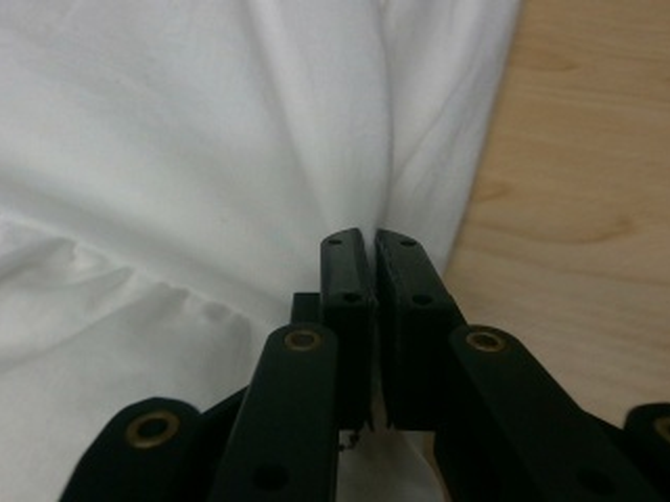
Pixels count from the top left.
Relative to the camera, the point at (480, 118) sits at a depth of 13 centimetres.
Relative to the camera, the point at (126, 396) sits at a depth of 9 centimetres.
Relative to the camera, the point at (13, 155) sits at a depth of 14 centimetres.
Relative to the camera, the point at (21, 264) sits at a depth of 12 centimetres.
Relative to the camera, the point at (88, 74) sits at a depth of 16 centimetres.
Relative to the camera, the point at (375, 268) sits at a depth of 10 centimetres.
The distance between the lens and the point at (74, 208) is 13 centimetres.
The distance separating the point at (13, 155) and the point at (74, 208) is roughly 4 centimetres.
